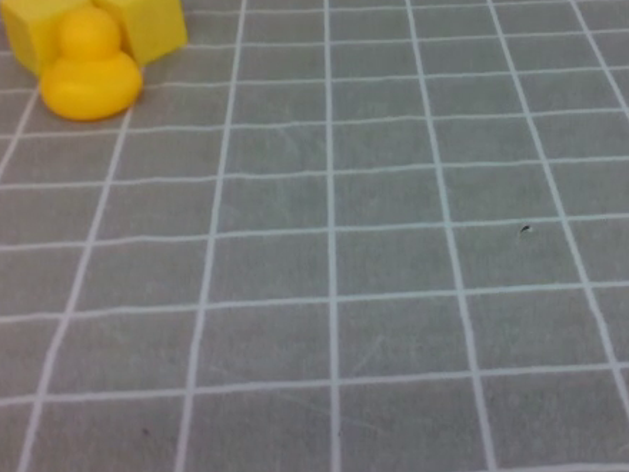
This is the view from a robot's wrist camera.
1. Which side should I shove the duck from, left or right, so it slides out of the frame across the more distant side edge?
left
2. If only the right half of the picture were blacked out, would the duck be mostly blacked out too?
no
